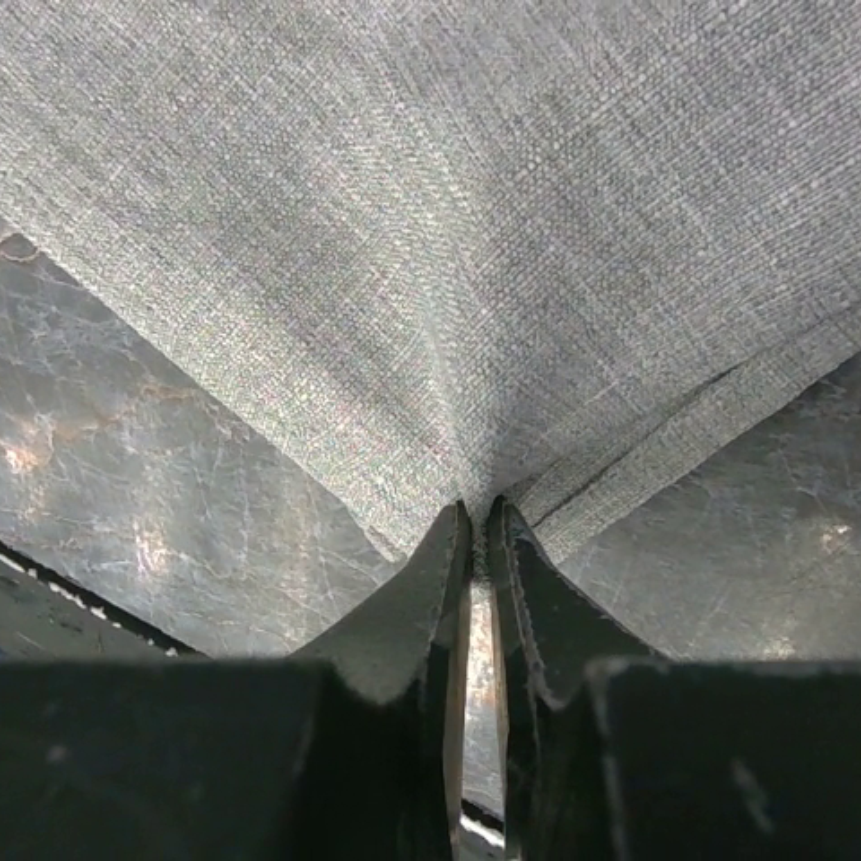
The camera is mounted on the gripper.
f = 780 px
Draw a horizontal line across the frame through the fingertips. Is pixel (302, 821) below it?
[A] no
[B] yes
B
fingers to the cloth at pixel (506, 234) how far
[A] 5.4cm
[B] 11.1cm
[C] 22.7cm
A
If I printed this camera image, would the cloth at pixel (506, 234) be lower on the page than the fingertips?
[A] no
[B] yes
A
